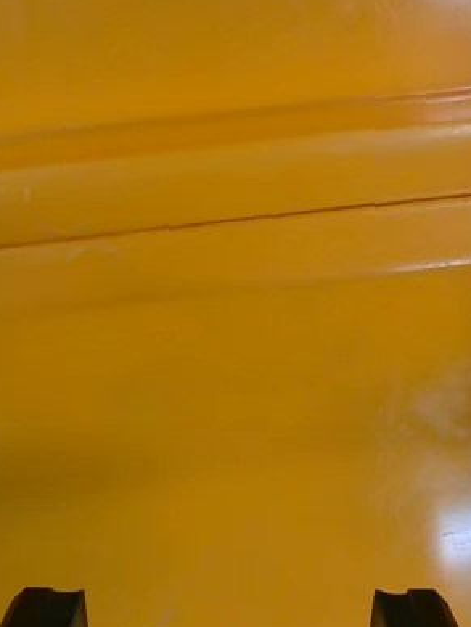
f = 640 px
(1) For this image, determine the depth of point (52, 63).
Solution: around 179 mm
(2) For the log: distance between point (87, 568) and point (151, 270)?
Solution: around 141 mm
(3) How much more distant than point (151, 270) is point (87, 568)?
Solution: around 93 mm
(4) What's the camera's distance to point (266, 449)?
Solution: around 218 mm
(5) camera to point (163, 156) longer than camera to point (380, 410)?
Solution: nope
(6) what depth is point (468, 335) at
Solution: around 211 mm
